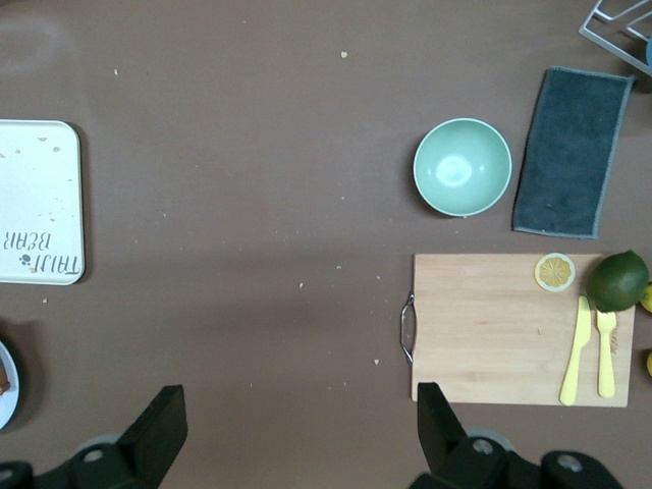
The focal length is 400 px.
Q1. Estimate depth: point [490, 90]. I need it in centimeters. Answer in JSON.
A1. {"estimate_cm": 57.6}

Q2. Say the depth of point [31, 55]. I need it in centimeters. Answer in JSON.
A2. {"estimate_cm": 62.2}

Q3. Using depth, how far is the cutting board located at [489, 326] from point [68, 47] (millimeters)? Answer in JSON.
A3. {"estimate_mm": 789}

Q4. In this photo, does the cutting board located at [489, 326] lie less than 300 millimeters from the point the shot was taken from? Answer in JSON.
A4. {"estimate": false}

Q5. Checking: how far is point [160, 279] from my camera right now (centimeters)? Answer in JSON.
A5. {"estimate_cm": 64.7}

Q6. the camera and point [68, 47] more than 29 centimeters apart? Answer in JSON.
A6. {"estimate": true}

